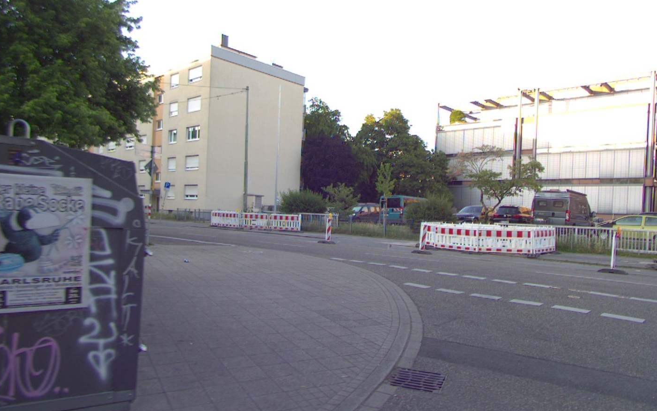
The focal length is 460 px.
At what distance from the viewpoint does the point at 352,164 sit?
5223 centimetres

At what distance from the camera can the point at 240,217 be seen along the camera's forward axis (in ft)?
101

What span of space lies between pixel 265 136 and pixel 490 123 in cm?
3158

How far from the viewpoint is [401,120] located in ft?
218

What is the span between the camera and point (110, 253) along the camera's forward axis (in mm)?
3102

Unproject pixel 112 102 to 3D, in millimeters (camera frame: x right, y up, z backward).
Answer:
(-8973, 4108, -18910)

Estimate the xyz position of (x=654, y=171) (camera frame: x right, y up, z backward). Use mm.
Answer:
(37476, 3713, -53761)

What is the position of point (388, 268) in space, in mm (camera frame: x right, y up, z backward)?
(1386, -1393, -10576)

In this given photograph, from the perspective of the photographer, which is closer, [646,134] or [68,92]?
[68,92]

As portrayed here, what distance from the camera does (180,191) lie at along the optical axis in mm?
45764

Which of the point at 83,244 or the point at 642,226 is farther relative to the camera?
the point at 642,226

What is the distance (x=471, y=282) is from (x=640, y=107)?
174 feet

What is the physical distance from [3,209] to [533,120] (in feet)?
207

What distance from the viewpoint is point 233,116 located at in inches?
1787

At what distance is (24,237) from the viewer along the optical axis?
2828mm

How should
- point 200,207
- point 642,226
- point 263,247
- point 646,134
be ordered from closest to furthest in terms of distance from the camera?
1. point 263,247
2. point 642,226
3. point 200,207
4. point 646,134

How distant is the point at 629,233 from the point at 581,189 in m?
34.5

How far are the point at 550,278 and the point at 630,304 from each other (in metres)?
2.63

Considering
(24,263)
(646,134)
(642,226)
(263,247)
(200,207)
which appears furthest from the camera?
(646,134)

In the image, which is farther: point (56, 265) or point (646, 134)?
point (646, 134)

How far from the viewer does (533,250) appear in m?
18.6

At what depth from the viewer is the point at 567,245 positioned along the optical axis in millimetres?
21180

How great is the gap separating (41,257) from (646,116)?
2392 inches
